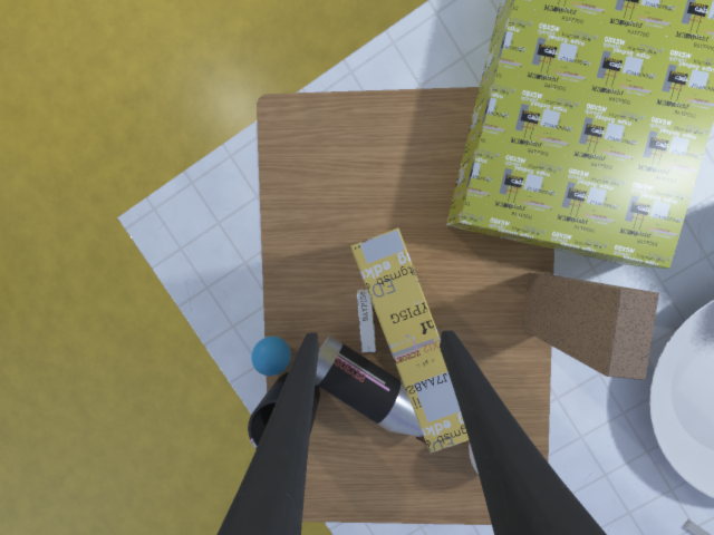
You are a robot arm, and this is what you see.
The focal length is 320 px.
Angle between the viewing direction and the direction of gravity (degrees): 5°
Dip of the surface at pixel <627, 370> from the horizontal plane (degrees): 0°
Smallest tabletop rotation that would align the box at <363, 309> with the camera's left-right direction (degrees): 85°
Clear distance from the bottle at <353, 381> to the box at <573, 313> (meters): 0.115 m
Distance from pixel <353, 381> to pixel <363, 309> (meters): 0.065 m
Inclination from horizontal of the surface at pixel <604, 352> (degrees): 89°
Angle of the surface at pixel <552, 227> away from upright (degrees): 90°
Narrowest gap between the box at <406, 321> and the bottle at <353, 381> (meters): 0.026 m
